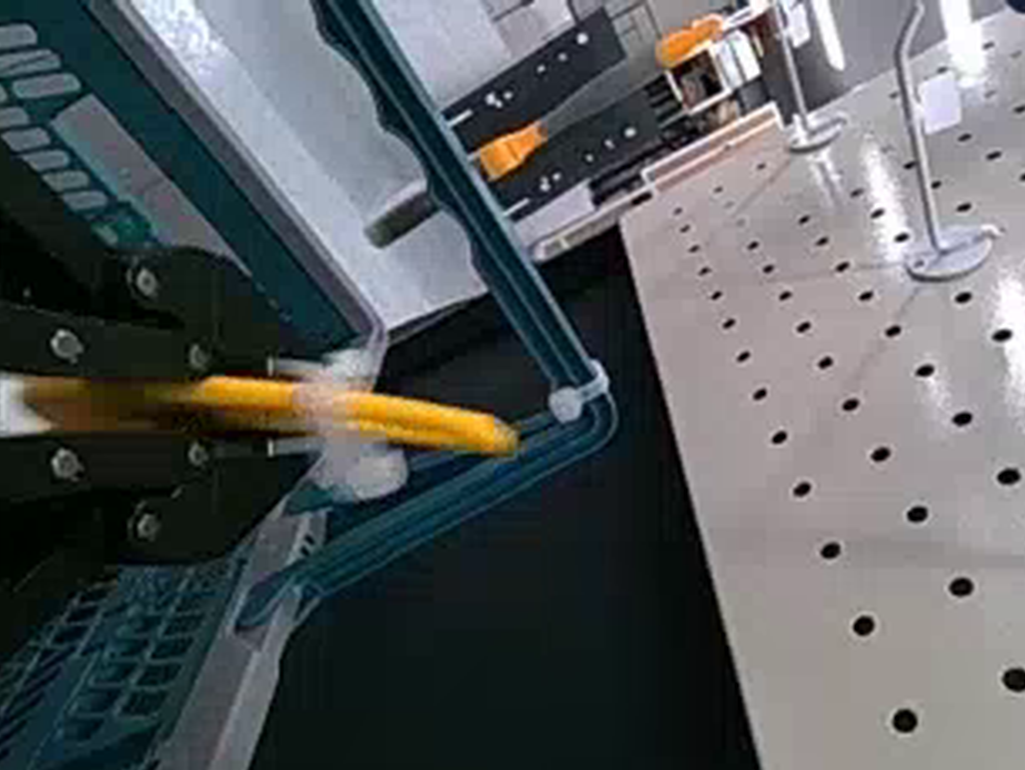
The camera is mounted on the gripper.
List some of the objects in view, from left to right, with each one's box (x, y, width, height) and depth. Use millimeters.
metal stand: [773, 0, 74, 155], 442 mm
metal stand: [894, 0, 107, 279], 301 mm

